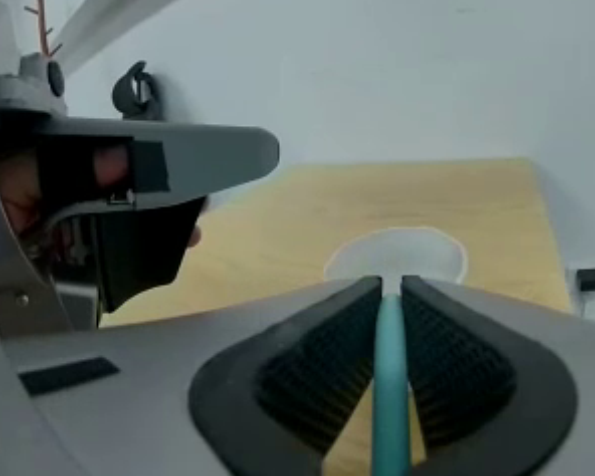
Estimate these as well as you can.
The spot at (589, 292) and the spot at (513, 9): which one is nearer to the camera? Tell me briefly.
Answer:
The nearer one is the spot at (513, 9).
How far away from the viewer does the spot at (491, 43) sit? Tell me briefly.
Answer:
Estimated at 42 cm.
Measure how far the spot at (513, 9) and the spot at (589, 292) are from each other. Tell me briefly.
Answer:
They're about 71 cm apart.
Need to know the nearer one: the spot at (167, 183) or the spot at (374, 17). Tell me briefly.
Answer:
Going with the spot at (167, 183).
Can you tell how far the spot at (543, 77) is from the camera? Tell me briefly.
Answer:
The camera is 39 cm from the spot at (543, 77).
